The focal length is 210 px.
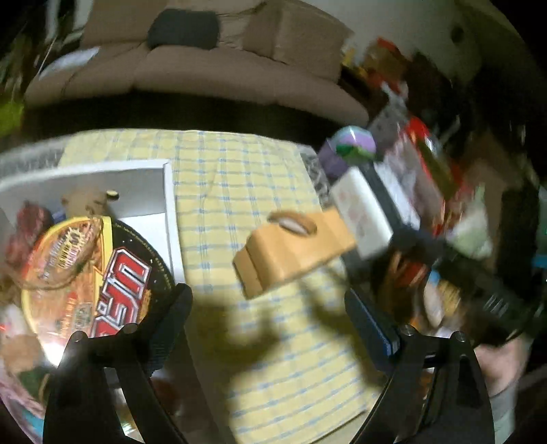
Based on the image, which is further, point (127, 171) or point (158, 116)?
point (158, 116)

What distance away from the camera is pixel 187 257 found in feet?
0.867

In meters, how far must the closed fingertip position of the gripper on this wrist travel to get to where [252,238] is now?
0.085

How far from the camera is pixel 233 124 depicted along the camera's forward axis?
87.7 centimetres

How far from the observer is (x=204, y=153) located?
37.1 cm

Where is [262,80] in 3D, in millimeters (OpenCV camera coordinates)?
(-27, -645, 763)

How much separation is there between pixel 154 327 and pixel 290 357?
237mm

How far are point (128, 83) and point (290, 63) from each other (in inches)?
38.05

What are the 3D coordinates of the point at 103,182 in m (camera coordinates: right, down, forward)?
(-0.189, -0.051, 0.183)

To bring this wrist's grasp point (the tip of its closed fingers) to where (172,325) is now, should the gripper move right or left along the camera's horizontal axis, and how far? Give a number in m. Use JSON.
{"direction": "left", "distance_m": 0.046}

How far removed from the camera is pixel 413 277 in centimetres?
31.8

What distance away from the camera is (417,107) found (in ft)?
5.080

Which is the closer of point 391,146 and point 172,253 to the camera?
point 172,253

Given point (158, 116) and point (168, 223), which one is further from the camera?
point (158, 116)

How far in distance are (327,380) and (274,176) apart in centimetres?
37.8

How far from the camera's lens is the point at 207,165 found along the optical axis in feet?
1.182

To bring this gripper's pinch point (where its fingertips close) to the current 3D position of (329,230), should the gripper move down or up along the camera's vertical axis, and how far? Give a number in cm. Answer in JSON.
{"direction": "up", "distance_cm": 3.1}

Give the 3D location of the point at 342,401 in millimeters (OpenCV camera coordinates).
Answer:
(114, 273, 229)

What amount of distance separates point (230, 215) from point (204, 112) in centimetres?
68.6

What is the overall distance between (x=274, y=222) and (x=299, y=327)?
0.164m

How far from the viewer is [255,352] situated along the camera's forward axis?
23.8 cm

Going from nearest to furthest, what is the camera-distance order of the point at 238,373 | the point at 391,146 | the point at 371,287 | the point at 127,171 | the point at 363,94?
1. the point at 127,171
2. the point at 238,373
3. the point at 371,287
4. the point at 391,146
5. the point at 363,94

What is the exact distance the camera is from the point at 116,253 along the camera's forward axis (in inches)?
6.54

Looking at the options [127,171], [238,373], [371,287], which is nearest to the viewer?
[127,171]

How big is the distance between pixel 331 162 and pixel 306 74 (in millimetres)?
959

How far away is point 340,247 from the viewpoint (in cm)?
23.7

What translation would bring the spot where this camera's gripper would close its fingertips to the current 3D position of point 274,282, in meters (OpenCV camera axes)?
(0.005, 0.017, 0.062)
